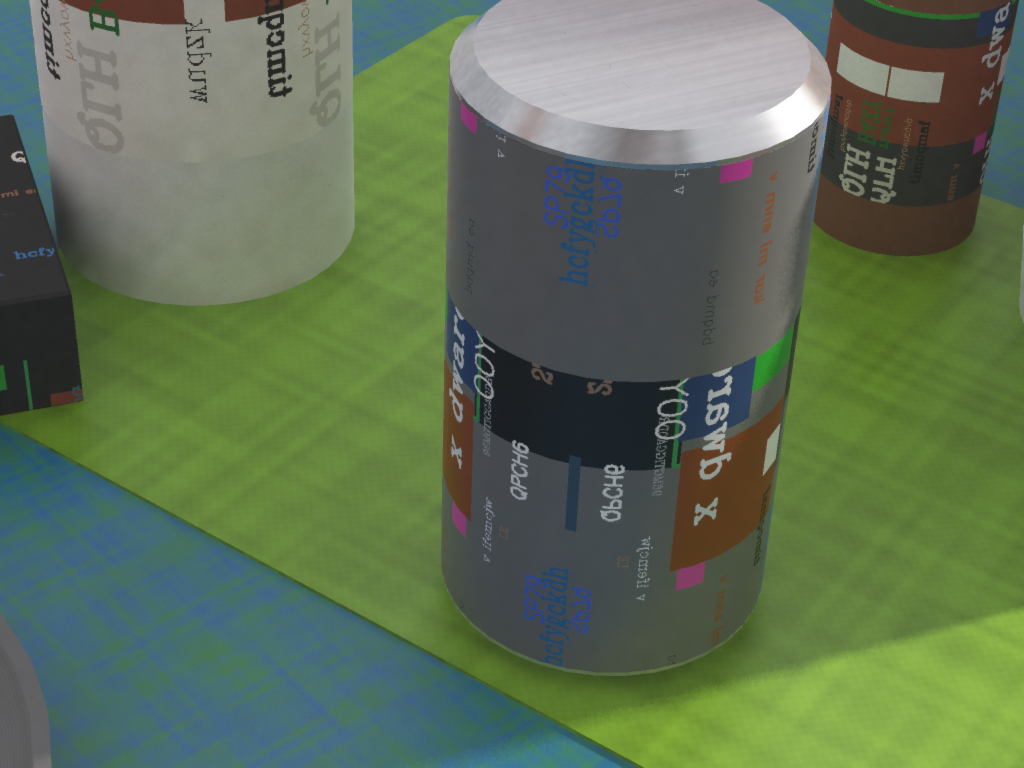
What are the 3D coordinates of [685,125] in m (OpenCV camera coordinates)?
(0.028, -0.042, 0.335)

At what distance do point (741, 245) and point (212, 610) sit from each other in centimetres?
14.0

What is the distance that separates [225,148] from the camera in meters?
0.48

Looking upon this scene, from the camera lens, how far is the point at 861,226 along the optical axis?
530 mm

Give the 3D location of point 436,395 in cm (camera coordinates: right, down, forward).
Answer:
(-1.7, 0.3, 47.8)

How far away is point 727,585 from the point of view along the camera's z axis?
399 millimetres

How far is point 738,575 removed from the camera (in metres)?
0.40

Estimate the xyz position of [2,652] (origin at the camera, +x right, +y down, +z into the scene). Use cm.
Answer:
(-9.2, 4.9, 37.6)

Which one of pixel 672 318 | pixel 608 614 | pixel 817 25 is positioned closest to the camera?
pixel 672 318

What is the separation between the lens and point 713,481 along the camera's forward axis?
0.38 meters

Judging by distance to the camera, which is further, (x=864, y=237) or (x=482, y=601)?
(x=864, y=237)

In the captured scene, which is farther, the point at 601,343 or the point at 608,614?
the point at 608,614

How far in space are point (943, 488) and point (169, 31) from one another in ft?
0.65

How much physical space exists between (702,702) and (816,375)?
0.373 feet

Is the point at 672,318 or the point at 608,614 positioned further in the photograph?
the point at 608,614

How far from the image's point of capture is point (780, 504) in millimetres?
451

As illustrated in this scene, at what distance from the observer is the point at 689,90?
0.34 meters

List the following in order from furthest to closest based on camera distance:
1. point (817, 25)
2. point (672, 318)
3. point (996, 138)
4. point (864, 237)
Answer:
point (817, 25)
point (996, 138)
point (864, 237)
point (672, 318)

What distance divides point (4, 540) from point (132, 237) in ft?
0.30

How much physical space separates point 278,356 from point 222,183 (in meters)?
0.04

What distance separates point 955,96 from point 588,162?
19.9cm

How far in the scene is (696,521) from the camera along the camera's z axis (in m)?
0.38

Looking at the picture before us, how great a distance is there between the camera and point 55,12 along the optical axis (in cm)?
47.0
